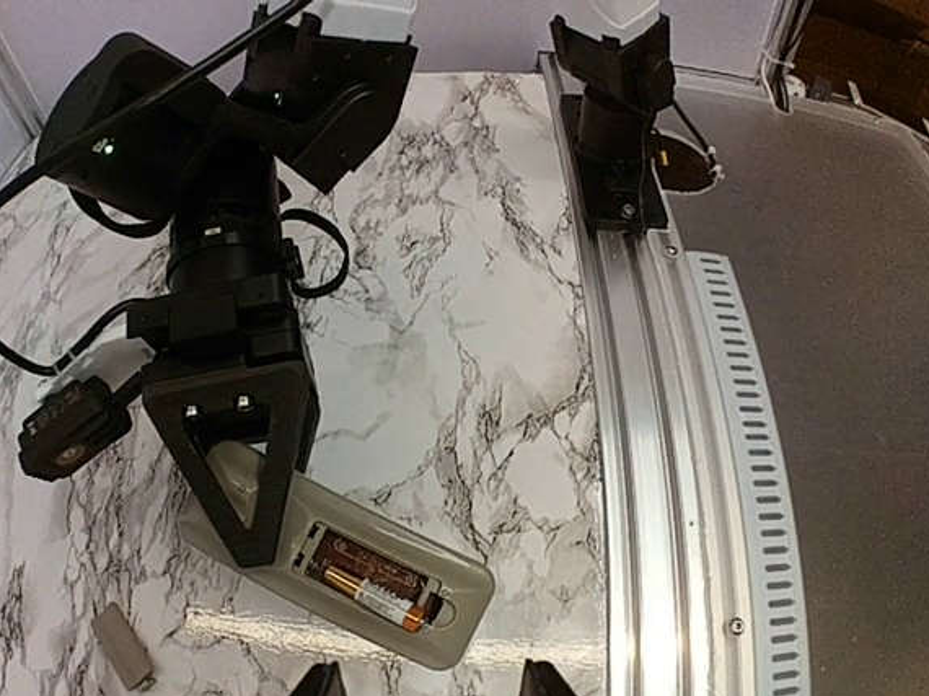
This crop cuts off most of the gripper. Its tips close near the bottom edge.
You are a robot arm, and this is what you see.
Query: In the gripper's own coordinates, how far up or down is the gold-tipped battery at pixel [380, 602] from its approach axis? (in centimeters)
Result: down by 6.7cm
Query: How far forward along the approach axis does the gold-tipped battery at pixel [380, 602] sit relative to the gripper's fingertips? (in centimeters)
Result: about 9.1cm
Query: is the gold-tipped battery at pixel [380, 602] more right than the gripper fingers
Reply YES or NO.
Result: NO
